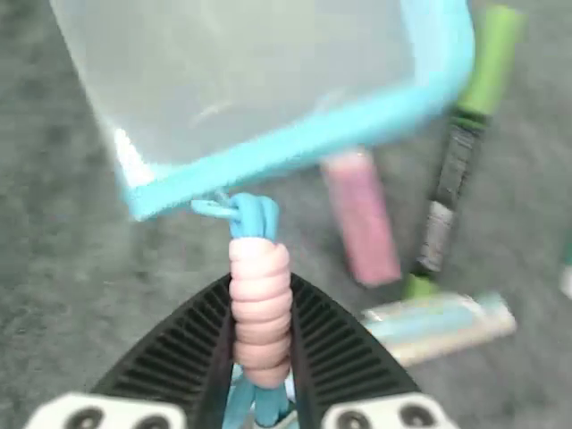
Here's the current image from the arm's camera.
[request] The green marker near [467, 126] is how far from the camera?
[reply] Roughly 175mm.
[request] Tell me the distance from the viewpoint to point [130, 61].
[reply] Roughly 162mm.
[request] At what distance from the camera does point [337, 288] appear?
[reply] Roughly 183mm.
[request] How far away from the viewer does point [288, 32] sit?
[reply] Roughly 164mm.
